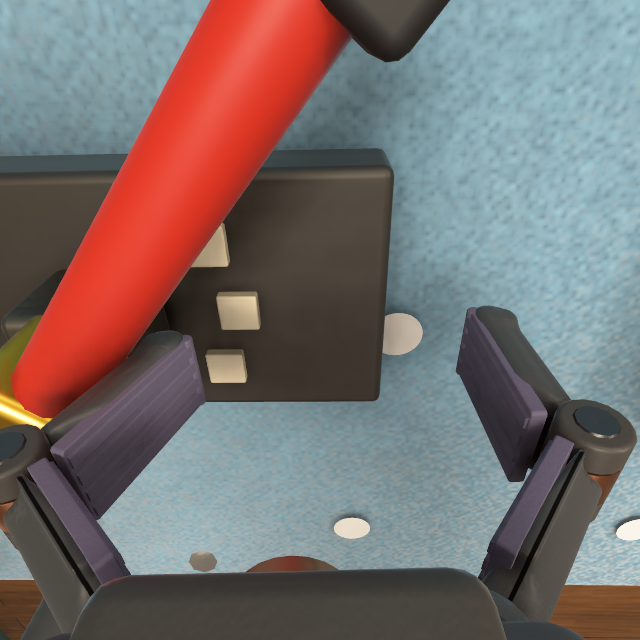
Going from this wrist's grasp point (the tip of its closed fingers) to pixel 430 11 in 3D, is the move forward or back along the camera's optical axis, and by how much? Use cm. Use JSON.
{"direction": "back", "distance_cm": 7.3}

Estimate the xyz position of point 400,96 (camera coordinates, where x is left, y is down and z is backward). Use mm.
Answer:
(-30, -84, -165)

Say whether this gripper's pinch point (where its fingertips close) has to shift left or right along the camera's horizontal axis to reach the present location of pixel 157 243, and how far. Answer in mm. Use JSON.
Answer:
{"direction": "left", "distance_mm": 30}

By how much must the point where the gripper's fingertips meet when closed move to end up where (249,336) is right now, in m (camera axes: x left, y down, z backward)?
(0.028, -0.001, -0.051)

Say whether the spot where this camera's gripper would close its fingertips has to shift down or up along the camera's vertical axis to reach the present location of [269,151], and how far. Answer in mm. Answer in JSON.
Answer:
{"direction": "up", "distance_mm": 40}

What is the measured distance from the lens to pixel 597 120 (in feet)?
0.553

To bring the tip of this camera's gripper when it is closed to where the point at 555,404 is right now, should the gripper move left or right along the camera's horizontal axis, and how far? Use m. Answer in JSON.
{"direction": "right", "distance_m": 0.055}

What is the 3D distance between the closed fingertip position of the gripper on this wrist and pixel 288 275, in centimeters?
4.4

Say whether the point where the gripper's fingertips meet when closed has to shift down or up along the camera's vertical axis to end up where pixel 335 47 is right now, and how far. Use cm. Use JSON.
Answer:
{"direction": "up", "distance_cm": 5.3}

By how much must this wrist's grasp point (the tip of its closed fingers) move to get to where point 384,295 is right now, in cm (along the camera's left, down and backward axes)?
(-2.8, -1.8, -4.0)

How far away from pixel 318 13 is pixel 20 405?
112 millimetres

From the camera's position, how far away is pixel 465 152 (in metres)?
0.176

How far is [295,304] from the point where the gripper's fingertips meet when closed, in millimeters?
45

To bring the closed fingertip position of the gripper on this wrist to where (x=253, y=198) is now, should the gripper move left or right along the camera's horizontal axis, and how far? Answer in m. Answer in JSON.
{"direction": "left", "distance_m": 0.021}

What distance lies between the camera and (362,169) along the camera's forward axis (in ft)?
0.491

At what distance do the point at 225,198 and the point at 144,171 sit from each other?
0.015 metres

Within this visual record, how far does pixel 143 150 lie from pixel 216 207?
0.052 feet

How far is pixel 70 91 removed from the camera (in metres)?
0.167

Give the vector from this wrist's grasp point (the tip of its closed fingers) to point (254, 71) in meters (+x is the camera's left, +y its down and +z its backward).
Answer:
(0.008, -0.047, 0.067)

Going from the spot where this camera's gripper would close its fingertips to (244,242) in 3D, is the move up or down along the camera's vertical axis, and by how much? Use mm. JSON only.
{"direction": "up", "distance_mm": 37}
